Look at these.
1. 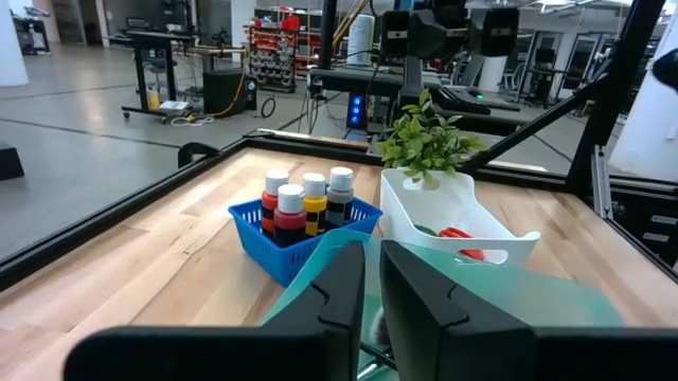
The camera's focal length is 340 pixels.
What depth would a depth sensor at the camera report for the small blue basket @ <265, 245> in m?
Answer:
0.35 m
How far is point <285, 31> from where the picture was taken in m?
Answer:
5.24 m
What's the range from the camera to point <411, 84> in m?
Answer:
0.73 m
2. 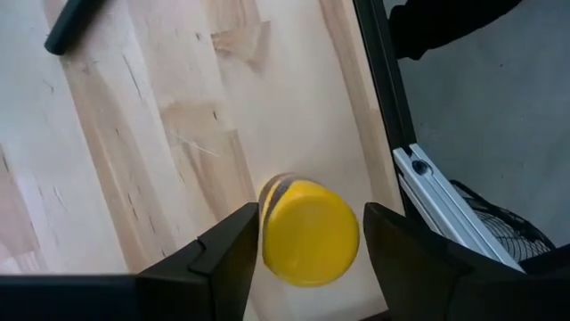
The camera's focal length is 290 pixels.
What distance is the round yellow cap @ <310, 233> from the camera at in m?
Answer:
0.09 m
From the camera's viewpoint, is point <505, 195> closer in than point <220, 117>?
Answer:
nope
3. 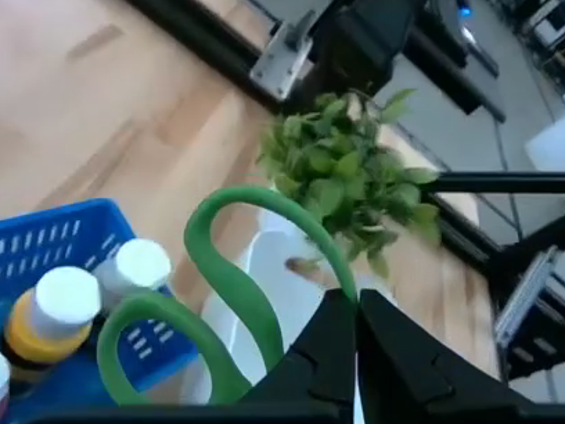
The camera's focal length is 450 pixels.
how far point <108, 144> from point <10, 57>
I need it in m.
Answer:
0.10 m
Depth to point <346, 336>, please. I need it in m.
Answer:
0.08 m
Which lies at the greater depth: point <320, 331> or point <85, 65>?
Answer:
point <85, 65>
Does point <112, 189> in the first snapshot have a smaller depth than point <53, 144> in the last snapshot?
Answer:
nope
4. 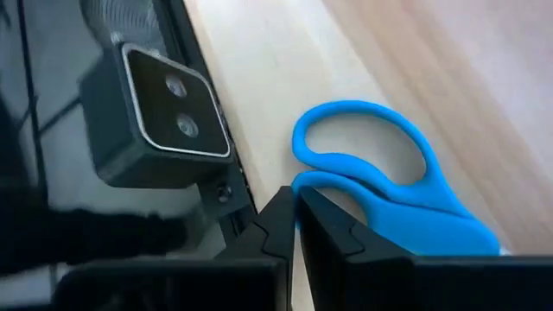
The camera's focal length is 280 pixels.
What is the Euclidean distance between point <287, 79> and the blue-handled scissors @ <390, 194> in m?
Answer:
0.07 m
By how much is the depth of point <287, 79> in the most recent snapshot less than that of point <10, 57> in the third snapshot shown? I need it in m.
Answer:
0.25 m
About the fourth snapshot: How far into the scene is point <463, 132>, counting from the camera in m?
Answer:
0.10 m
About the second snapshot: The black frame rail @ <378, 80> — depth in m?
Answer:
0.20 m
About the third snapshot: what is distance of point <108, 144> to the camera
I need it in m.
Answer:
0.38 m
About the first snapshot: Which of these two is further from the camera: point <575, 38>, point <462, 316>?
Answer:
point <575, 38>
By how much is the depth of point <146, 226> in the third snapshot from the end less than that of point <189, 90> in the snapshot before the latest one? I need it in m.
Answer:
0.30 m
